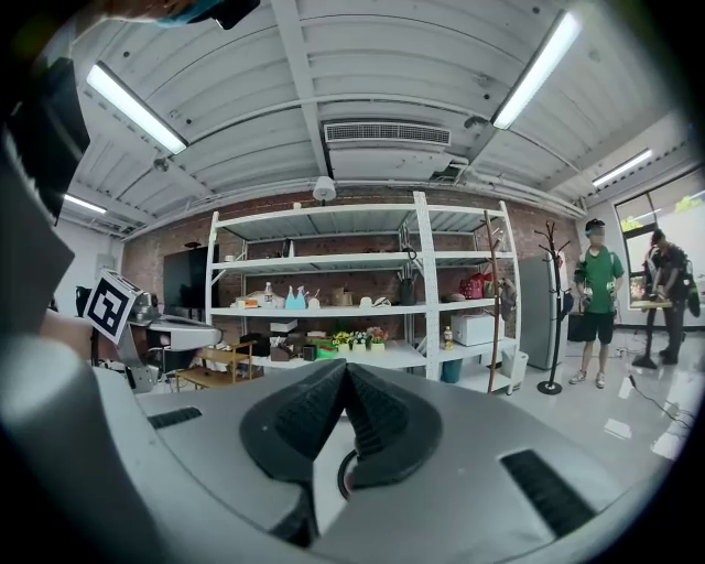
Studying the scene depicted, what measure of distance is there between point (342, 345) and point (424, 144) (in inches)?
86.73

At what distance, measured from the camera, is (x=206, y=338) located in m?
0.194

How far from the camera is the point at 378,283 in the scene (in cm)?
190.5

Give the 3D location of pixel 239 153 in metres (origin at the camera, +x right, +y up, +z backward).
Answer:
(-1.366, 1.618, -1.555)

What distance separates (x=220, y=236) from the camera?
2.047 metres

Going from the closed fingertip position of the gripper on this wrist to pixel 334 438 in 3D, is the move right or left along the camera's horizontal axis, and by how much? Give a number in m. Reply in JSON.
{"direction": "left", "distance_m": 0.111}

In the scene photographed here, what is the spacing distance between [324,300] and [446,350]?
136.5 cm

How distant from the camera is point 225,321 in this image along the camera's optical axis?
1947 millimetres

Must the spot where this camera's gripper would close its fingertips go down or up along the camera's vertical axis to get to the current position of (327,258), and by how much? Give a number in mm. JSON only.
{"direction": "up", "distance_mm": 244}

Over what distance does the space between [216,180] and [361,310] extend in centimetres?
284.7

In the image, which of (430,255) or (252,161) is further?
(252,161)

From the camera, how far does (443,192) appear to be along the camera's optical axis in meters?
1.966

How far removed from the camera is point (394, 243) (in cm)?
191.6

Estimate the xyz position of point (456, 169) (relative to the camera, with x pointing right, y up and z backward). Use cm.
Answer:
(131.1, 139.2, -160.2)

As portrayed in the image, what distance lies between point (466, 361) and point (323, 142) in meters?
3.066

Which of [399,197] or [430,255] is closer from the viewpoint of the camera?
[430,255]

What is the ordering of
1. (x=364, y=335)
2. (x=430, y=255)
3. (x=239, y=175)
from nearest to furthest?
1. (x=430, y=255)
2. (x=364, y=335)
3. (x=239, y=175)

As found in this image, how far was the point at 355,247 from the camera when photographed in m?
1.930

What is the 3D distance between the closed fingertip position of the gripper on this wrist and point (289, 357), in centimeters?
136.0

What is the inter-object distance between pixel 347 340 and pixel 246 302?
98.5cm

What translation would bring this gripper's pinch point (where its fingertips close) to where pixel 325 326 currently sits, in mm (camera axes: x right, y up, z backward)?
(-267, -453, -1790)

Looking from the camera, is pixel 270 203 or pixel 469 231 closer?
pixel 469 231

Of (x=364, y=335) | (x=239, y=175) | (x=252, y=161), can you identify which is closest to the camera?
(x=364, y=335)

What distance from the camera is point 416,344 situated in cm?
169.9

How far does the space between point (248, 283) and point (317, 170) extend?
180.2 cm

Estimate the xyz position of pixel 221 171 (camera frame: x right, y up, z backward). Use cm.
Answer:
(-180.3, 158.8, -176.8)

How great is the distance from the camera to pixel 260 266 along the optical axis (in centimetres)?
135.3
